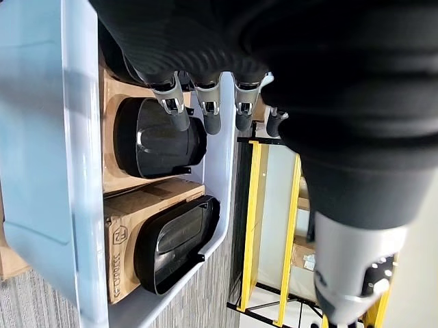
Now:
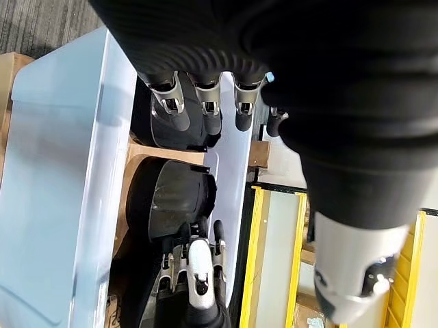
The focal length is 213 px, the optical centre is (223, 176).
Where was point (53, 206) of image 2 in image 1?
[42, 142]
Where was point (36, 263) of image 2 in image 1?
[39, 197]
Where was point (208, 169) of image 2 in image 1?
[192, 110]
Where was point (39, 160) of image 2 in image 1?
[22, 103]
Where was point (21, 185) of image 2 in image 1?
[11, 130]
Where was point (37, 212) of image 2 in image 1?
[30, 152]
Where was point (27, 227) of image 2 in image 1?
[24, 168]
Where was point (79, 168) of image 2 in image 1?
[57, 102]
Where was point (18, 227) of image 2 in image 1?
[17, 169]
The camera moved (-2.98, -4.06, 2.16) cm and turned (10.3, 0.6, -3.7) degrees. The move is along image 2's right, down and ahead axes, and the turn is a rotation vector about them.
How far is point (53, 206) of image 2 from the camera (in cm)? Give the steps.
Same point in image 1: (42, 142)
Lens distortion: small
Without the rotation = (42, 142) rotated by (-10.3, -0.6, 3.7) degrees = (43, 169)
Disparity in y = 169 − 206 = -37 px
Pixels from centre = 169 − 176 = -7 px
Depth = (focal length × move down − pixels from centre × move ahead) ÷ disparity = (213 × (-4.06) − (-7) × 2.16) ÷ (-37) = (-864.78 − (-15.12)) ÷ (-37) = -849.66 ÷ (-37) = 23.0 cm
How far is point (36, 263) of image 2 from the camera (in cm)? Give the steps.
Same point in image 1: (39, 197)
Lens distortion: small
Without the rotation = (39, 197) rotated by (-10.3, -0.6, 3.7) degrees = (27, 224)
Disparity in y = 224 − 263 = -39 px
Pixels from centre = 224 − 176 = 48 px
Depth = (focal length × move down − pixels from centre × move ahead) ÷ disparity = (213 × (-4.06) − 48 × 2.16) ÷ (-39) = (-864.78 − 103.68) ÷ (-39) = -968.46 ÷ (-39) = 24.8 cm
